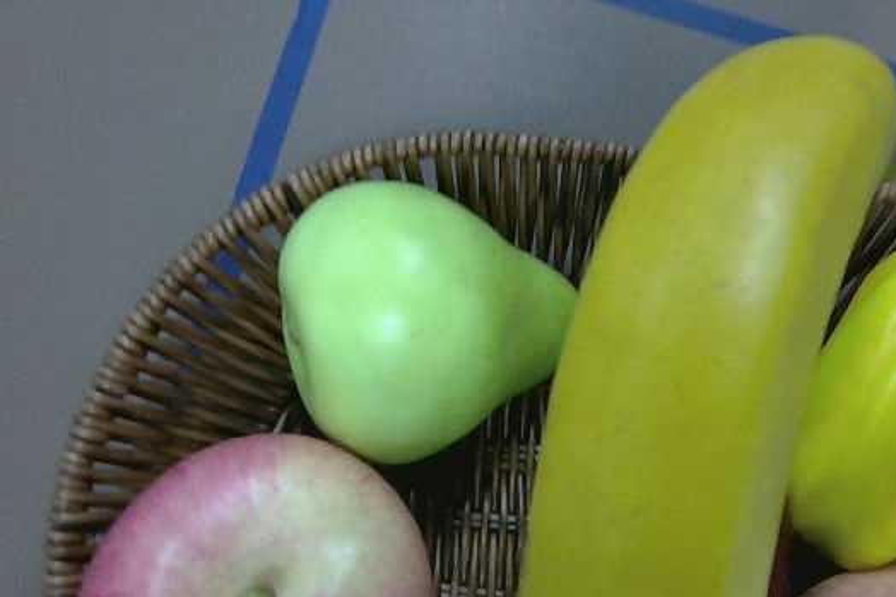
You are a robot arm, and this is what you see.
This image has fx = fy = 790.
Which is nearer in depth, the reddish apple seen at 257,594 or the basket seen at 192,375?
The reddish apple.
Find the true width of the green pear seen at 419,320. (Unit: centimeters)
6.9 centimeters.
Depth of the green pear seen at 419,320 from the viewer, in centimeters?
18.6 centimeters.
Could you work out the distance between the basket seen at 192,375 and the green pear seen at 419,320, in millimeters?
85 millimeters.
